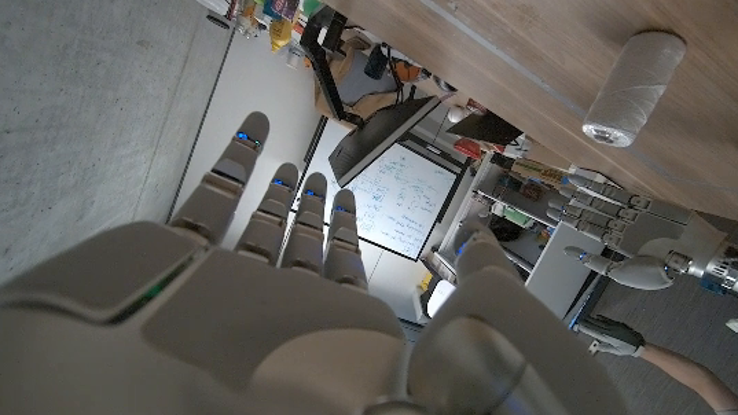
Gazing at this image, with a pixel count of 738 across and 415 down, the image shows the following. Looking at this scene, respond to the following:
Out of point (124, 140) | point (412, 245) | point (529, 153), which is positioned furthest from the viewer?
point (412, 245)

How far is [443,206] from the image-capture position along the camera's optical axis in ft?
8.446

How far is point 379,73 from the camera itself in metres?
1.227

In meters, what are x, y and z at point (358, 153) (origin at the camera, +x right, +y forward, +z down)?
(-0.036, 0.970, -0.162)

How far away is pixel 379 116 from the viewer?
3.650 feet

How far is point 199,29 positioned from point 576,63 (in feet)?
5.465

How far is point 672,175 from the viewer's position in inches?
25.25

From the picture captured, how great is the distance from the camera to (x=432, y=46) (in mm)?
594

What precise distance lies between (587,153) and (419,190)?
172.6 centimetres

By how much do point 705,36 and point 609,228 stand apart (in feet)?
1.184

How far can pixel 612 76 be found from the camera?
332 millimetres

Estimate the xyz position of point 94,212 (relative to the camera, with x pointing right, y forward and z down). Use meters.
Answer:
(-1.045, 1.125, 0.016)

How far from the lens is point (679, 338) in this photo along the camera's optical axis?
5.651ft

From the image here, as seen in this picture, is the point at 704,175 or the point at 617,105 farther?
the point at 704,175

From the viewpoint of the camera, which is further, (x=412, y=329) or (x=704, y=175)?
(x=412, y=329)

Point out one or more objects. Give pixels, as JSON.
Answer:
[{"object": "thread spool", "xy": [634, 90]}]

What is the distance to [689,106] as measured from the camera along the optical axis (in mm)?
400

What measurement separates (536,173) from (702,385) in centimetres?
124.9
